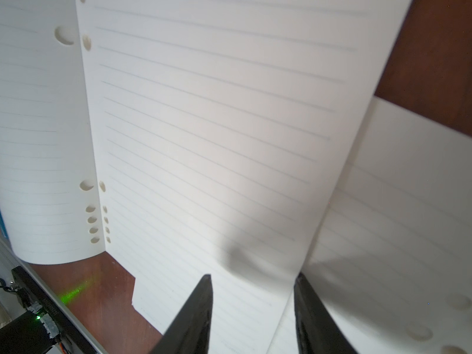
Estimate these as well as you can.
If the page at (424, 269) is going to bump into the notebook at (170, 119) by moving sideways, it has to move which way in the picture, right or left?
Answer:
Left.
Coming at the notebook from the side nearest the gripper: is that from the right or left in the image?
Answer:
Right.
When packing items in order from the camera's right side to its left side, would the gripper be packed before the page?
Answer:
No.
